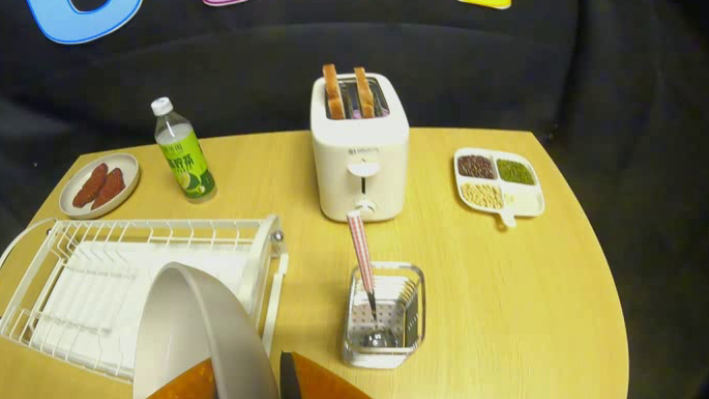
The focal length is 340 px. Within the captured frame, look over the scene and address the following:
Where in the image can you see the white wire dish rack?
[87,283]

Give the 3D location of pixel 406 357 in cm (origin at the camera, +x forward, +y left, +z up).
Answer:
(29.4, -5.9, -17.0)

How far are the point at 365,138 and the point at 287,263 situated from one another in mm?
211

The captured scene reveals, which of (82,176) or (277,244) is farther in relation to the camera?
(82,176)

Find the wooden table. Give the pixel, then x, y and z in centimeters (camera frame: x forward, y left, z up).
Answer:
[522,324], at (36.7, -22.6, -16.9)

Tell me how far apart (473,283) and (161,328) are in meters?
0.369

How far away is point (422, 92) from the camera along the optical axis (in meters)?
0.718

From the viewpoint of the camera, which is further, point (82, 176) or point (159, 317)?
point (82, 176)

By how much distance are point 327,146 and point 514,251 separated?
313 mm

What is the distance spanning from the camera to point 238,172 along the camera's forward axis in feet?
1.921

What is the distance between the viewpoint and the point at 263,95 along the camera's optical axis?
0.666m

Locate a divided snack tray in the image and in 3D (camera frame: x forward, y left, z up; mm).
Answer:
(499, 184), at (523, -242, 31)

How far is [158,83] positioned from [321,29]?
1.192 feet

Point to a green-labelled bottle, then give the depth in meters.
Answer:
(183, 150), 0.445 meters

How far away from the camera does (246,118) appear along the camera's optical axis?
70.0cm

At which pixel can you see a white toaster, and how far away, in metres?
(359,148), 0.390 metres

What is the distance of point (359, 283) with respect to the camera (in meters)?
0.353

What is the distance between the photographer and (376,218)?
0.477 meters

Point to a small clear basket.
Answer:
(385,316)

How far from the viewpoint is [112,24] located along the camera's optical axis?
0.462m

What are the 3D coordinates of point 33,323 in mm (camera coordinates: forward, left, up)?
(321, 498, -228)

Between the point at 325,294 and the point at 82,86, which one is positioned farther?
the point at 82,86

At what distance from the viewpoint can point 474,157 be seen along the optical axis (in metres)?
0.576
